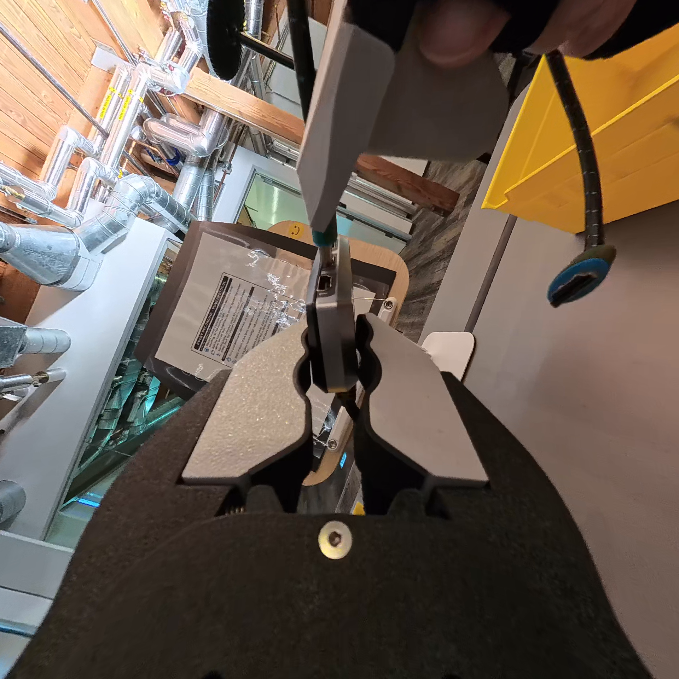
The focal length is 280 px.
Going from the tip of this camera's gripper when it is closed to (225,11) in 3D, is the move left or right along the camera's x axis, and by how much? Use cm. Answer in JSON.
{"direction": "left", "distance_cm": 57.6}

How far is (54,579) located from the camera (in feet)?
7.787

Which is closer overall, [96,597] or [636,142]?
[96,597]

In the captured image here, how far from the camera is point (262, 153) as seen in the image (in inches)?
164.75

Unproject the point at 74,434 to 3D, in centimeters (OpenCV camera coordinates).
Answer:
(-232.0, 82.9, 249.6)

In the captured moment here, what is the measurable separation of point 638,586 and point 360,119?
0.271 metres

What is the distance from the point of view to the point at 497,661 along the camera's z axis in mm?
38

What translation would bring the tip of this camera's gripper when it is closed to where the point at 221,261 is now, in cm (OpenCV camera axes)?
(-17.8, -11.0, 28.7)

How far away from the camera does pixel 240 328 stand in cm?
41.9

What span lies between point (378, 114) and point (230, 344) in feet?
1.264

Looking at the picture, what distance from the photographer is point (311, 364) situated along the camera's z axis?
11.1cm

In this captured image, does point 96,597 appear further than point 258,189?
No

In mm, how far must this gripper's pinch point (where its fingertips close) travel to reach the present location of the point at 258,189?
4850

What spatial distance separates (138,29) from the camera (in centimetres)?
212.8

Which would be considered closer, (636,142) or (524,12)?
(524,12)

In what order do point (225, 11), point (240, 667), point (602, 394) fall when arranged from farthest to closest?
point (225, 11) → point (602, 394) → point (240, 667)

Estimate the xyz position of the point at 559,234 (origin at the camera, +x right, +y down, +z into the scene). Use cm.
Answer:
(25.1, -12.0, 32.5)

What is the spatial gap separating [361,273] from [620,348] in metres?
0.272

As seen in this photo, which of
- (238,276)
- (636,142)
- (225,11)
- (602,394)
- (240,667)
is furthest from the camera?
(225,11)

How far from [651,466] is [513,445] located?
0.189 m

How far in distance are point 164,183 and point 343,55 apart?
4694 millimetres

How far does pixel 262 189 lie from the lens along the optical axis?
4246mm

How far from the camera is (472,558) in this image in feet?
0.155

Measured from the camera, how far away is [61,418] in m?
2.480

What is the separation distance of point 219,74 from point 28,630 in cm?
410.6

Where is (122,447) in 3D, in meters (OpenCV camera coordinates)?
(-3.394, 1.682, 4.449)

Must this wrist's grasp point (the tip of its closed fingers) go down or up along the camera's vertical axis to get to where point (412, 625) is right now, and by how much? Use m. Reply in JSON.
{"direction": "down", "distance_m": 0.049}
